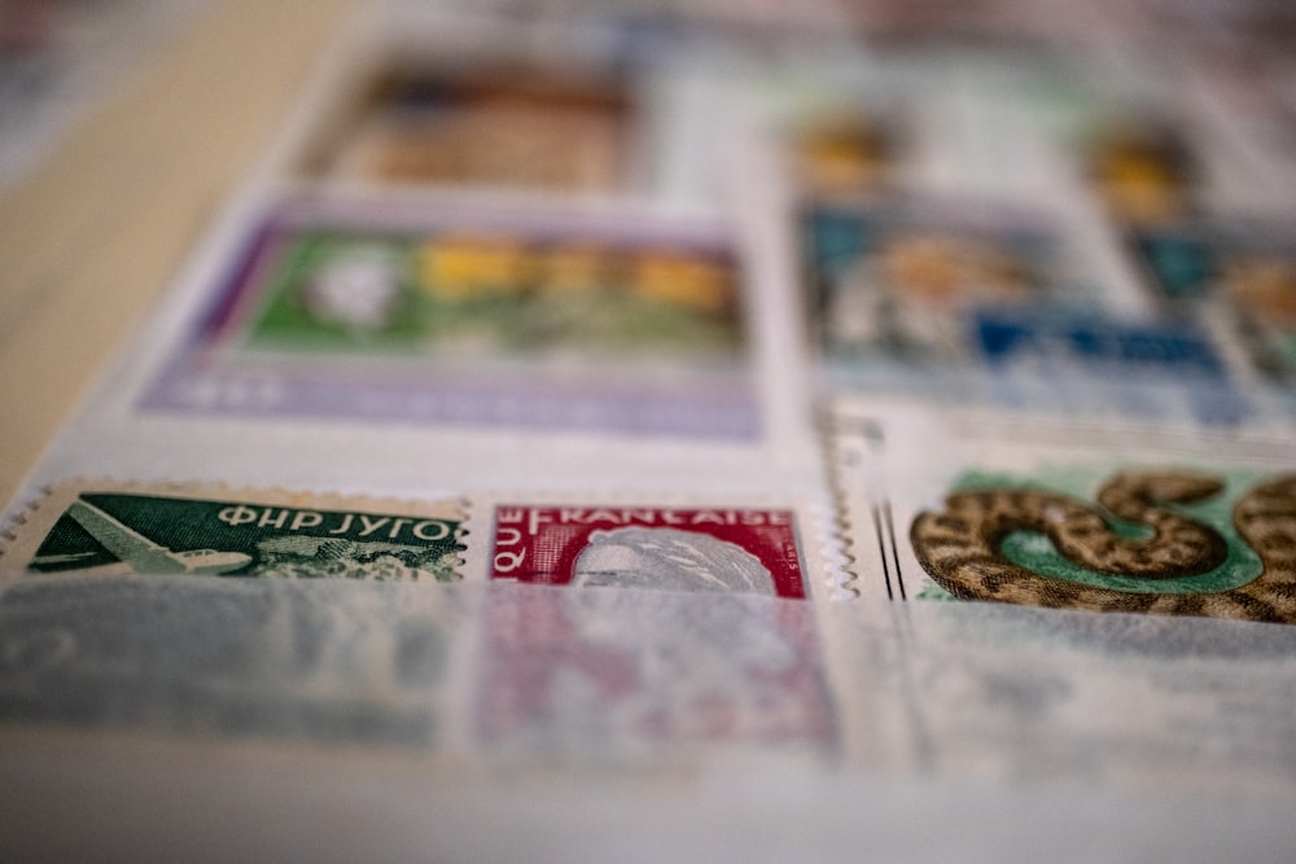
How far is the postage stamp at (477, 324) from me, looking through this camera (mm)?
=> ~99 millimetres.
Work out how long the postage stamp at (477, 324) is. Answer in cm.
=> ~3.8 centimetres.
